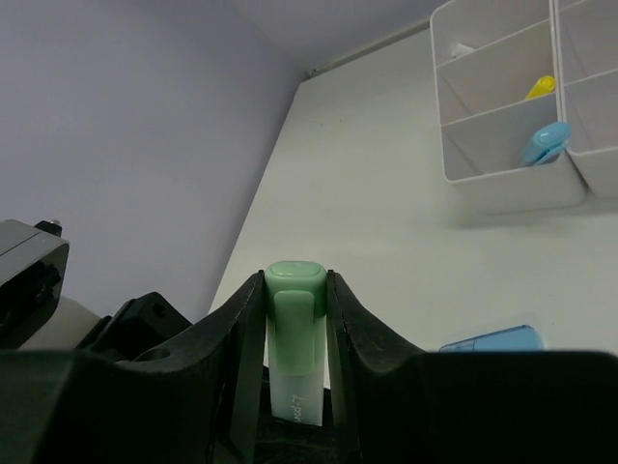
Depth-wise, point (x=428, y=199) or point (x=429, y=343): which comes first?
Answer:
point (x=429, y=343)
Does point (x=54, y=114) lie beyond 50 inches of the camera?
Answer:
no
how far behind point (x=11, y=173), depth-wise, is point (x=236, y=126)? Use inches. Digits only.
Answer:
8.3
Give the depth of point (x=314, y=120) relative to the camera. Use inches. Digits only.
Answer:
27.0
